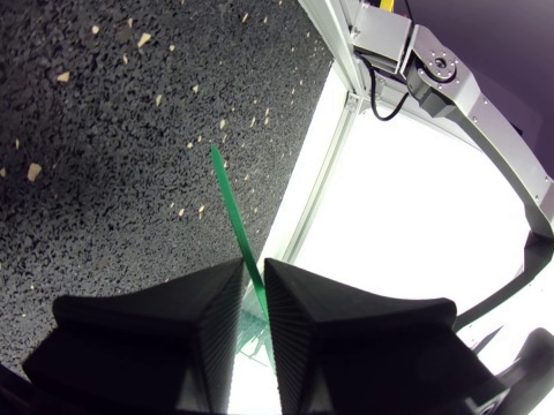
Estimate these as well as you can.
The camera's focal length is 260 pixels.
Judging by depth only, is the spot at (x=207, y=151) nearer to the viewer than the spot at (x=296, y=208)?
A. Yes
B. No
A. Yes
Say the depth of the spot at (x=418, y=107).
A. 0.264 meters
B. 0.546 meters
B. 0.546 meters
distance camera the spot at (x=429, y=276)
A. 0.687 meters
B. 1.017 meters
A. 0.687 meters
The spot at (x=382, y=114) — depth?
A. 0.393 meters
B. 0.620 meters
B. 0.620 meters
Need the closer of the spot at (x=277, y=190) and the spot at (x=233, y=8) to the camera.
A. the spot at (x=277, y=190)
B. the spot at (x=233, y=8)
B. the spot at (x=233, y=8)
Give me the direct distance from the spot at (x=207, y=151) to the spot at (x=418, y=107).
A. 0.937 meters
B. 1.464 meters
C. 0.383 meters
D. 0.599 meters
D. 0.599 meters
